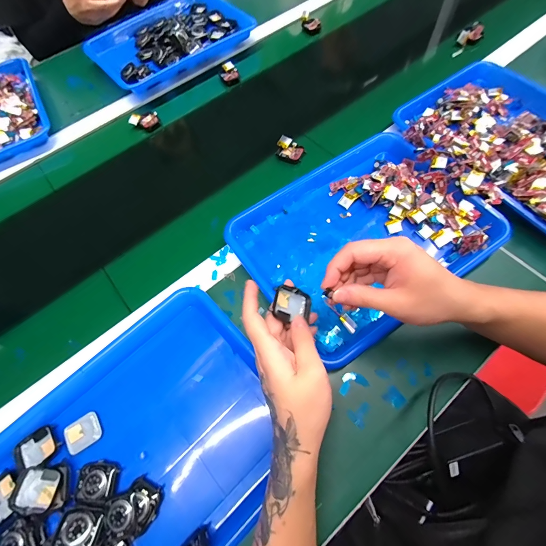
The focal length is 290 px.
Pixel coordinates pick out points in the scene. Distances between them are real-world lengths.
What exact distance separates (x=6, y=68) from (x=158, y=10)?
36.6 centimetres

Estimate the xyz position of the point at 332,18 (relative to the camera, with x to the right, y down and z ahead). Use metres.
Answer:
(0.228, -0.972, 1.105)

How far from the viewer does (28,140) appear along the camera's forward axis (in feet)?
1.76

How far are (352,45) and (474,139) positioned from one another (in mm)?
943

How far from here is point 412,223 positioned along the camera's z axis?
1.377 feet

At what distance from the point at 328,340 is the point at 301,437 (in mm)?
144

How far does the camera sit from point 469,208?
0.41 metres

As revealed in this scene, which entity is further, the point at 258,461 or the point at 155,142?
the point at 155,142

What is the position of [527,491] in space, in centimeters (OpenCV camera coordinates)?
(25.0, 21.4, 28.3)

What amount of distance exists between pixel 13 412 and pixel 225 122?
5.117ft

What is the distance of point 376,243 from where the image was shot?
0.25 metres

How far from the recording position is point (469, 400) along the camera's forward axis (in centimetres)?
38.5

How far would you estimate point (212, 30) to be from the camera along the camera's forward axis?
63.8 cm

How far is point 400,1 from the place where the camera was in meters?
0.99

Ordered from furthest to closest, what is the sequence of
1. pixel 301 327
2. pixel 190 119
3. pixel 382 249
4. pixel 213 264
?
pixel 190 119 > pixel 213 264 > pixel 301 327 > pixel 382 249

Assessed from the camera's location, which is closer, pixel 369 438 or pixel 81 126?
pixel 369 438

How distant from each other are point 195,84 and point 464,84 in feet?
1.74

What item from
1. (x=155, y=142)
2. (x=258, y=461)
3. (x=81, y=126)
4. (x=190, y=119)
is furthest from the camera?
(x=190, y=119)

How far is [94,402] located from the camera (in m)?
0.34

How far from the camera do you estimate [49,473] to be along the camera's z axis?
1.022 feet

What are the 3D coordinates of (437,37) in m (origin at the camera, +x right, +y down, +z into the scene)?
(0.596, -0.855, 1.051)

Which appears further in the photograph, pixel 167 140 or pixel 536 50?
pixel 167 140

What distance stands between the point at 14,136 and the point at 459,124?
0.80 metres
